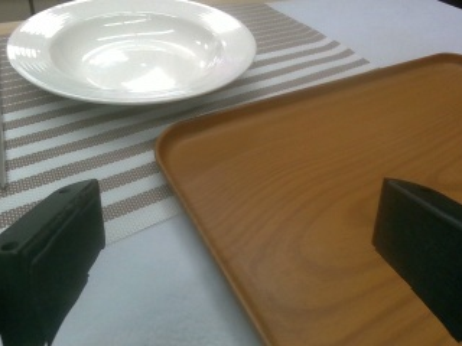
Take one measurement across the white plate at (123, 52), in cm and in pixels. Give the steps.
True size: about 20.0 cm
Edge pixels: (7, 51), (254, 51)
Size in the image = 254 - 7 = 247 px
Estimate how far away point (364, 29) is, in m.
0.42
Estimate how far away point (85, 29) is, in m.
0.31
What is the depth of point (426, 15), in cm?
48.2
